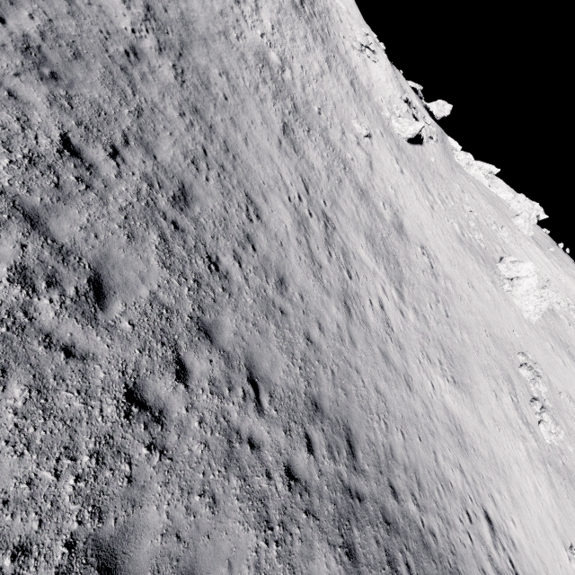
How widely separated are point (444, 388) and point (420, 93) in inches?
2086

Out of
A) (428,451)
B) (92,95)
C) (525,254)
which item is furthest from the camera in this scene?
(525,254)

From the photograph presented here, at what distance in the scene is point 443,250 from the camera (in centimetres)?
2472

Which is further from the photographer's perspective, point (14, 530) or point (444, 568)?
point (444, 568)

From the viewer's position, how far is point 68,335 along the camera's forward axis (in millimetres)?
4957

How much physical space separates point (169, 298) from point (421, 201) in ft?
90.1

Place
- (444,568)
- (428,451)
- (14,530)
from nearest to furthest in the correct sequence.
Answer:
(14,530) → (444,568) → (428,451)

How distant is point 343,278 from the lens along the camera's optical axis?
1388 cm

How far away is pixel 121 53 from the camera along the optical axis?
9.41m

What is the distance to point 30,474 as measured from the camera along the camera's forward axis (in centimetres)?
391

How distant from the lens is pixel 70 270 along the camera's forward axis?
17.8ft

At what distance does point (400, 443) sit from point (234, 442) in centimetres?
768

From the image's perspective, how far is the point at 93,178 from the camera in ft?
21.9

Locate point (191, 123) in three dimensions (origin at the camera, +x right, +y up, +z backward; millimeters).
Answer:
(-3521, 6033, -10578)

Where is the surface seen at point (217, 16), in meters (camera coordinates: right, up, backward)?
(-3.86, 15.01, -15.93)

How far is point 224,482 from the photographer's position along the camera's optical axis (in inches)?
224

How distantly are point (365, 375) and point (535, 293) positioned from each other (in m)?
25.5

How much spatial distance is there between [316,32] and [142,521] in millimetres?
35660

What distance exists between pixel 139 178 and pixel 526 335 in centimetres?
3213

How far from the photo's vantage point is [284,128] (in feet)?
55.1

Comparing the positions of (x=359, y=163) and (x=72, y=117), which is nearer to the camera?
(x=72, y=117)

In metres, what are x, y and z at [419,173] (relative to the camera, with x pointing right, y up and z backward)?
(14.25, 12.30, -31.12)

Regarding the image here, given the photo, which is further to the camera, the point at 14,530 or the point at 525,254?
the point at 525,254
